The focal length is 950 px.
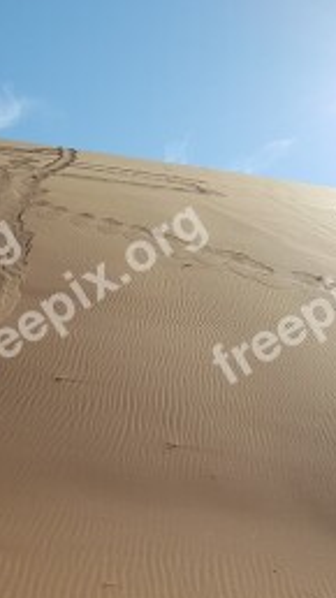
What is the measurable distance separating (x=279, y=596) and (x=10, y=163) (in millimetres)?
12556

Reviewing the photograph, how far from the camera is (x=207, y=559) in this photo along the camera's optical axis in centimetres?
513

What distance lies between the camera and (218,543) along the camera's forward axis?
5.32 m

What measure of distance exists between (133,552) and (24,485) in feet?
3.10

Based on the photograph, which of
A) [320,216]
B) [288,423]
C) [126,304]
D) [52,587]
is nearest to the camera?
[52,587]

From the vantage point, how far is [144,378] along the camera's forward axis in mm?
7350

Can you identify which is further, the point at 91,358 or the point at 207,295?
the point at 207,295

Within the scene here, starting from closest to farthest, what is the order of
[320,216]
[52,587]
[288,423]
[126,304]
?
[52,587] < [288,423] < [126,304] < [320,216]

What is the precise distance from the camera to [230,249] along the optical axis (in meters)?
11.6

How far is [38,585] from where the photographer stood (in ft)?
15.3

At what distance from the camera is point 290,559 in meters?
5.26

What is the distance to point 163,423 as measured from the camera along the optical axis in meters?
6.72

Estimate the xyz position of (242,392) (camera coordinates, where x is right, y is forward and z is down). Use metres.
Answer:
(0.58, 7.40, 0.74)

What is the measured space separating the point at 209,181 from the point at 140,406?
40.8ft

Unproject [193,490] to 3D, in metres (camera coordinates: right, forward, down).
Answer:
(0.16, 5.91, 1.21)

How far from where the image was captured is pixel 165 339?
321 inches

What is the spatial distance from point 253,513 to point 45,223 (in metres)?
6.22

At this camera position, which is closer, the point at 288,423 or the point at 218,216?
the point at 288,423

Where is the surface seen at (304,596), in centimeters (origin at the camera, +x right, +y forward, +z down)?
(72, 490, 157)

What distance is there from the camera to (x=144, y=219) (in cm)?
1255

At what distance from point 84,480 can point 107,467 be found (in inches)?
9.3

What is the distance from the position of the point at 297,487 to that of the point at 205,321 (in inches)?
113

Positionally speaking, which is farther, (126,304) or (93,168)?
(93,168)
